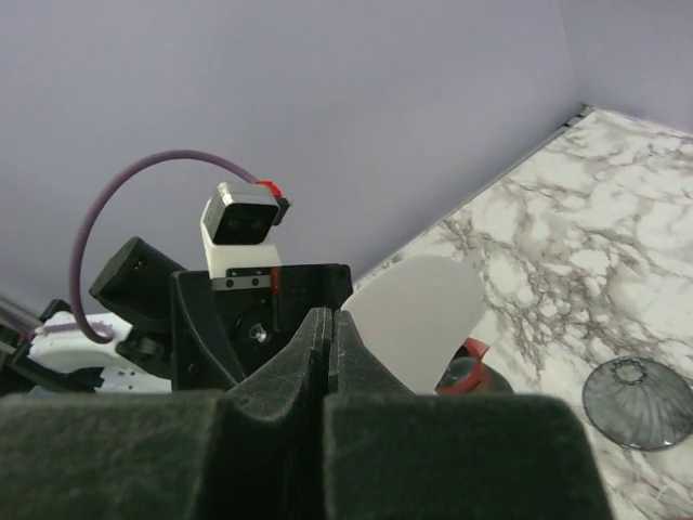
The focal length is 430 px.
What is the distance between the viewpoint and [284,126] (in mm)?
695

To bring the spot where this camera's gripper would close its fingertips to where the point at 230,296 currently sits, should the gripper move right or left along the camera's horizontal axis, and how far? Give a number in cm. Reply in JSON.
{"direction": "left", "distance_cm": 7.9}

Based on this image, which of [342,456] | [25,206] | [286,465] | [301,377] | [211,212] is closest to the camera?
[342,456]

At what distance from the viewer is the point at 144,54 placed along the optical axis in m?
0.582

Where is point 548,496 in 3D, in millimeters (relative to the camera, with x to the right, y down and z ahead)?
(13, 16, 28)

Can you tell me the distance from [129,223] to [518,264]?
2.095 ft

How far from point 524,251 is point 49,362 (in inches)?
26.95

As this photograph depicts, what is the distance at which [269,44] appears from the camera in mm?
625

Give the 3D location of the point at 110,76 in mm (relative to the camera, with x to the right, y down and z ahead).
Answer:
(-330, -258, 580)

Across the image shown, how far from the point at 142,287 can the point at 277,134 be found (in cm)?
44.4

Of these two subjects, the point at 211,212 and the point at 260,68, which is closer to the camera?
the point at 211,212

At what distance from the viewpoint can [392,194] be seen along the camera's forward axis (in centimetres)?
82.7

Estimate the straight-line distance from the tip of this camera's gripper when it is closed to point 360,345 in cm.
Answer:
4.4

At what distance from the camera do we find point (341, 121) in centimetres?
72.1

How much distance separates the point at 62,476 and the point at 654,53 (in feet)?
2.760

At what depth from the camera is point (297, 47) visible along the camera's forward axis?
0.639 metres

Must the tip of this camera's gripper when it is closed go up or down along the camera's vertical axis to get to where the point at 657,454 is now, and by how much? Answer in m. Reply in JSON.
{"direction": "down", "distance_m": 0.182}

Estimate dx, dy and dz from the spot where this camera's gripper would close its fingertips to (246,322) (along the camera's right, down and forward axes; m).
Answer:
(-0.068, 0.023, 0.156)

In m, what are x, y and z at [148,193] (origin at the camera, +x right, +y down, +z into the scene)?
(-0.324, -0.112, 0.681)

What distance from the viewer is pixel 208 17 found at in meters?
0.583

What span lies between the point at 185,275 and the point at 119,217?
1.687 ft

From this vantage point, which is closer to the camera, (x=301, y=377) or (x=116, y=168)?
(x=301, y=377)

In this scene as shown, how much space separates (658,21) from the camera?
1.953 ft

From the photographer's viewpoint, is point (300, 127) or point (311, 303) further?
point (300, 127)

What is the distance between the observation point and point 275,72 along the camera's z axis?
2.127 feet

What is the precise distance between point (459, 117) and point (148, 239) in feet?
1.960

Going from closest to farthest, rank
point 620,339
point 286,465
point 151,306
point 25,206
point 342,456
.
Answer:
point 342,456, point 286,465, point 151,306, point 620,339, point 25,206
